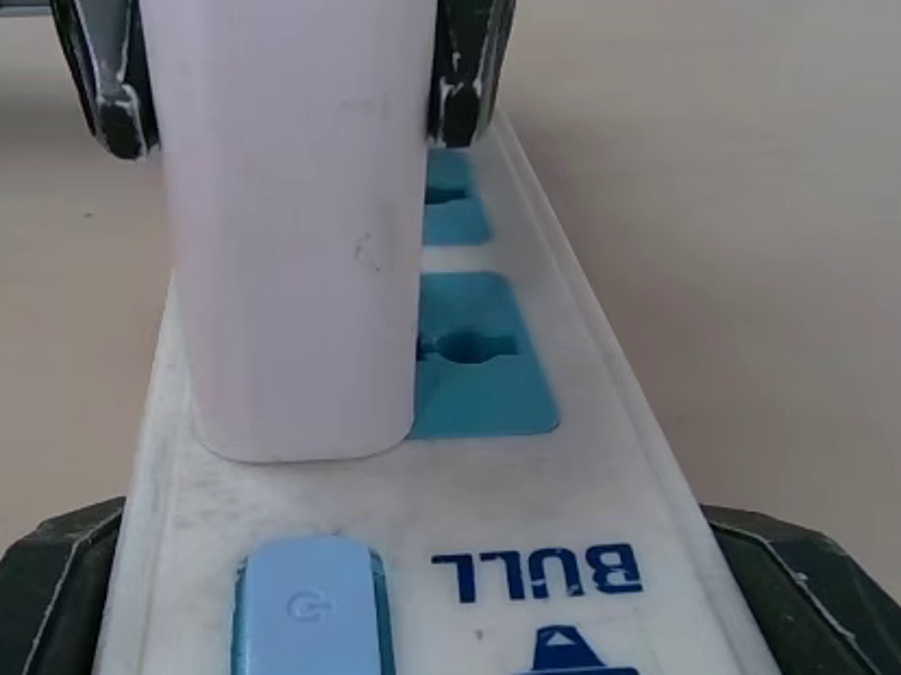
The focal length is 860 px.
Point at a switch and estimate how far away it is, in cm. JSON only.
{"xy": [310, 626], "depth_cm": 6.9}
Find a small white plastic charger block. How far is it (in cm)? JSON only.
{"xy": [286, 29], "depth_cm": 6.3}
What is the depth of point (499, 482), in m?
0.084
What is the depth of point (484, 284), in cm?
11.2
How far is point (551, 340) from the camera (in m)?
0.102
